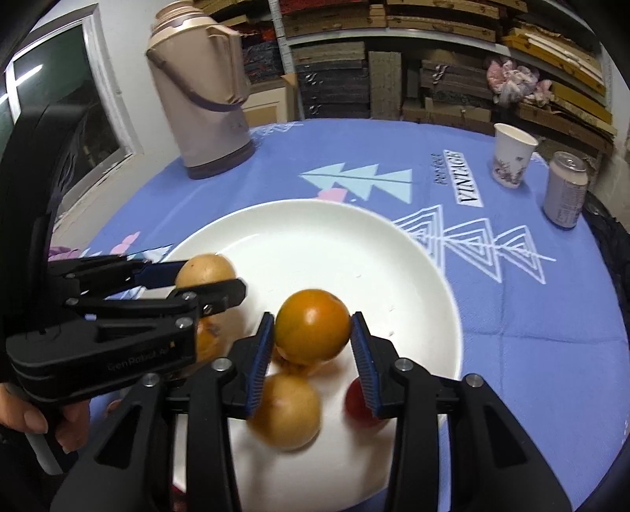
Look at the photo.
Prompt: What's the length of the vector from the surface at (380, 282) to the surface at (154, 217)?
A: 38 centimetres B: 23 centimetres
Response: A

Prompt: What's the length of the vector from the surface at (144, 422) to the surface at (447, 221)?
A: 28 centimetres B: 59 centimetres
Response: A

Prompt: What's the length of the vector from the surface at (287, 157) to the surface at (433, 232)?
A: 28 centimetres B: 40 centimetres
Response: A

